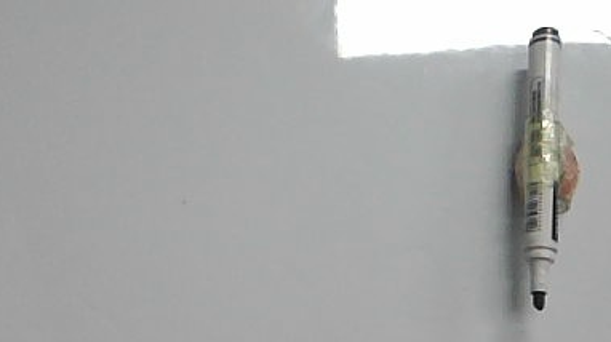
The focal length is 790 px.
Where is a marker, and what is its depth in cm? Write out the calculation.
Pixel: (544, 131)
Edges: (519, 169), (562, 168)
Span in the image = √((562 - 519)² + (169 - 168)²) = 43 px
Physical span ≈ 1.9 cm
Distance from the camera = focal length · physical span / span in the image = 790 · 1.9 / 43 = 34.9 cm
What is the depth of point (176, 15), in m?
0.39
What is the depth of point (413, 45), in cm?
38.9
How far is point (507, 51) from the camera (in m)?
0.39
